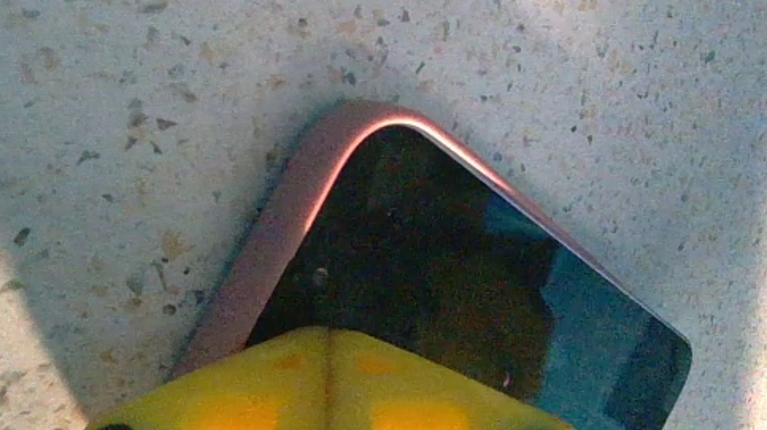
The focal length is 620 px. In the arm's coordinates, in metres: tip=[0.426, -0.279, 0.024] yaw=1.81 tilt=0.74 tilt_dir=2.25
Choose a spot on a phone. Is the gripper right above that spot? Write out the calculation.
Phone: at (389, 234)
Spot straight below the gripper: (278, 333)
Gap right in the image ≈ 0.014 m
Gap up in the image ≈ 0.017 m
Image right, in the arm's axes = (cos(yaw), sin(yaw)) = (cos(1.81), sin(1.81)) = (-0.237, 0.972)
Image up, in the arm's axes = (-sin(yaw), cos(yaw)) = (-0.972, -0.237)
Move = gap right * image right + gap up * image up = 0.014 * (-0.237, 0.972) + 0.017 * (-0.972, -0.237) = (-0.020, 0.010) m
New position = tip + move = (0.426, -0.279) + (-0.020, 0.010) = (0.406, -0.269) m
Length of the move = sqrt((-0.020)^2 + 0.010^2) = 0.022 m
Lined up (within 0.02 m)? 0.022 >= 0.02, so no
